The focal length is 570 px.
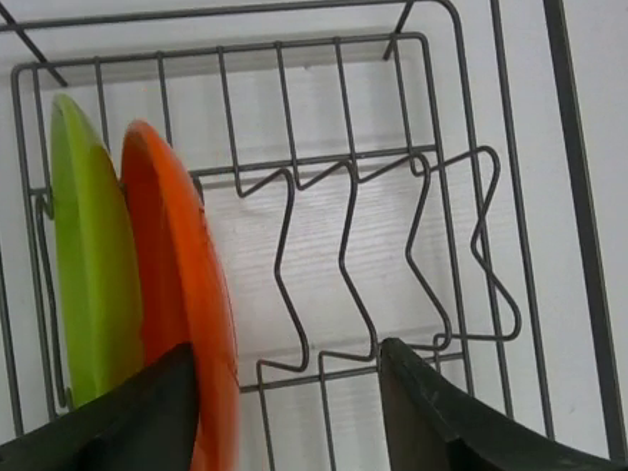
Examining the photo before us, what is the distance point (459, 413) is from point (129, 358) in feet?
0.336

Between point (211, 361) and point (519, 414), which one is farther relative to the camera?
point (519, 414)

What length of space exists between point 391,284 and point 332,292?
3.3 cm

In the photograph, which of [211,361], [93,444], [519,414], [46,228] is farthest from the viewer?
[519,414]

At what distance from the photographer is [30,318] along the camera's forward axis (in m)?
0.287

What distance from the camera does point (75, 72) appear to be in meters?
0.304

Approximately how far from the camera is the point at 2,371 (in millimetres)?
283

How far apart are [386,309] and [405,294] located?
14 millimetres

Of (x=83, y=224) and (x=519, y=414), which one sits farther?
(x=519, y=414)

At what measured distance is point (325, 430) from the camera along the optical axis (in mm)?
298

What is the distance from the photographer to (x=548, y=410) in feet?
1.015

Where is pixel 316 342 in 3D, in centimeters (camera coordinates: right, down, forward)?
(0.2, 5.8, 30.3)

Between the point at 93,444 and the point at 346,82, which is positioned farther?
the point at 346,82

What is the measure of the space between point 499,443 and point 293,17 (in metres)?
0.288

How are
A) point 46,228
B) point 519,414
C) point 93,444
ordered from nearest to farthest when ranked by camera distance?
1. point 93,444
2. point 46,228
3. point 519,414

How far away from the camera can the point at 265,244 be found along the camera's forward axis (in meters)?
0.306

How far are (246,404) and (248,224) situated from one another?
0.096 metres

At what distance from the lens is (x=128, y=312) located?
0.159m

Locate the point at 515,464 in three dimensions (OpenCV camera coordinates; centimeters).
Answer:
(2.4, 2.7, 6.5)

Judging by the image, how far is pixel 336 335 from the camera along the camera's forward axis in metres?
0.305

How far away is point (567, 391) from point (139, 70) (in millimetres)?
298

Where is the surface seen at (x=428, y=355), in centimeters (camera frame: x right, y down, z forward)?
(6.3, 6.7, 31.0)

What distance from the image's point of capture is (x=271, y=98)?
12.39 inches
